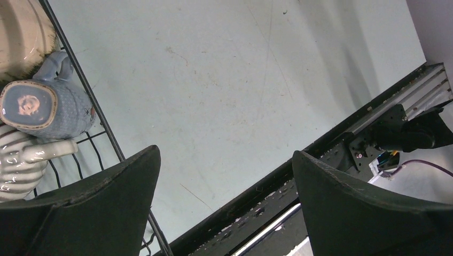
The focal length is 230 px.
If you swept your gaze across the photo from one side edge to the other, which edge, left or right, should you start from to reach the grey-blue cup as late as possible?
right
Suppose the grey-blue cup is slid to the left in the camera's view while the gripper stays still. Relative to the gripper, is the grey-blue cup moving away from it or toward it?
away from it
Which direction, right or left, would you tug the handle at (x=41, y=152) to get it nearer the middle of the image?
right
